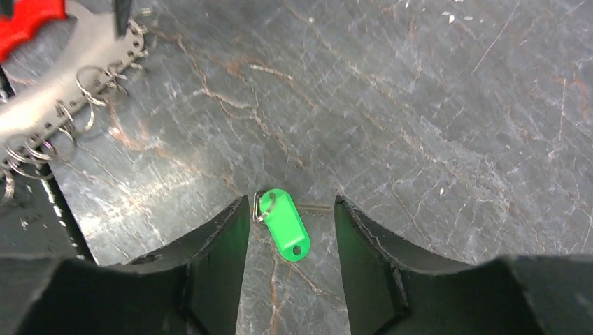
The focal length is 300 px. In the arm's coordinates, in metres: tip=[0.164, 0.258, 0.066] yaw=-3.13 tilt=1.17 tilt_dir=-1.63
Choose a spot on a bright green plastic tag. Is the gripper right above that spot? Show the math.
Bright green plastic tag: pixel (282, 220)
Spot straight below the gripper: (280, 215)
Offset right in the image: about 0.001 m
Offset up in the image: about -0.003 m
Image right, in the arm's axes = (cos(yaw), sin(yaw)) = (cos(-3.13), sin(-3.13)) = (-1.000, -0.012)
Image up, in the arm's axes = (-sin(yaw), cos(yaw)) = (0.012, -1.000)
Move = offset right * image right + offset up * image up = 0.001 * (-1.000, -0.012) + (-0.003) * (0.012, -1.000) = (-0.001, 0.003) m
New position = tip + move = (0.164, 0.258) + (-0.001, 0.003) = (0.163, 0.261) m
Distance to move = sqrt((-0.001)^2 + 0.003^2) = 0.003 m
Lined up (within 0.02 m)? 0.003 < 0.02, so yes
